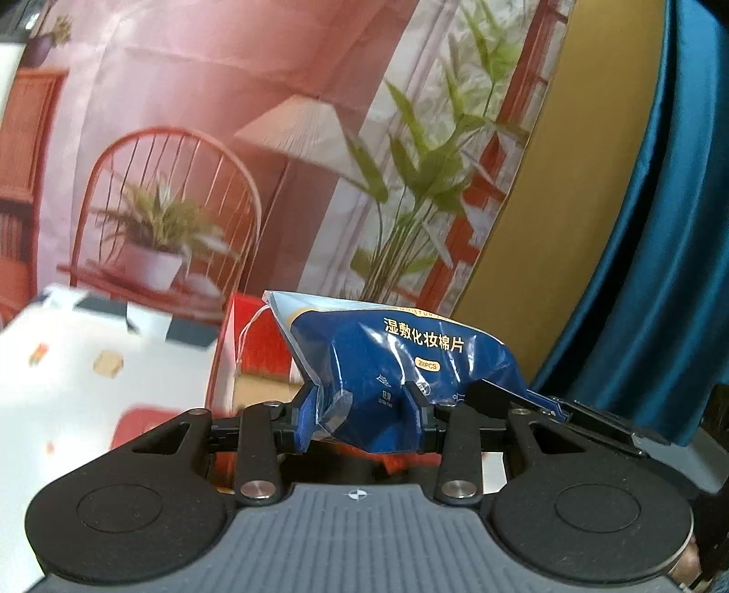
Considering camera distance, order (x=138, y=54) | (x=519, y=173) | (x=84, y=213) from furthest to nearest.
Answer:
1. (x=519, y=173)
2. (x=84, y=213)
3. (x=138, y=54)

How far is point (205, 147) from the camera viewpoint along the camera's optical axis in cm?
52.7

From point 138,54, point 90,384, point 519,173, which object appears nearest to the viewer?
point 90,384

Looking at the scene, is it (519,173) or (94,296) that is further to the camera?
(519,173)

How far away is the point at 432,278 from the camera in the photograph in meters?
0.761

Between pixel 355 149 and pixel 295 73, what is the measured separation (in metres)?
0.192

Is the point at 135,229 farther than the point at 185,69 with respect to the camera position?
Yes

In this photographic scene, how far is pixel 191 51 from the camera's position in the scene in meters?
0.432

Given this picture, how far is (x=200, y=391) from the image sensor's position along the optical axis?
39.9 cm

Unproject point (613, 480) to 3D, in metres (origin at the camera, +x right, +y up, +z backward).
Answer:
(0.054, -0.038, -0.048)

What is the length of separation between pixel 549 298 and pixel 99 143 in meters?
1.098

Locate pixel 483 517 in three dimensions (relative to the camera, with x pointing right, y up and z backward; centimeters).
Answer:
(2.4, -4.0, -5.0)

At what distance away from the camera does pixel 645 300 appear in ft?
1.493

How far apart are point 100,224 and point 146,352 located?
13.17 inches

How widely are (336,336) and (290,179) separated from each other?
52.6 centimetres

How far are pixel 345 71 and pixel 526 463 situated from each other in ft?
2.159

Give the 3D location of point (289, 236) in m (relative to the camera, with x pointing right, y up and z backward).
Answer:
(-0.132, 0.130, -0.647)

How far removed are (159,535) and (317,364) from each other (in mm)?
109

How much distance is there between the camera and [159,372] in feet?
1.287

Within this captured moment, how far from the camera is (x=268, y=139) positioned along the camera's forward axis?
1.814 feet

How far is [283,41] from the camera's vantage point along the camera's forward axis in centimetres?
46.9

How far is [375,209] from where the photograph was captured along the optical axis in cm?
66.3

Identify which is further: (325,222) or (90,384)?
(325,222)
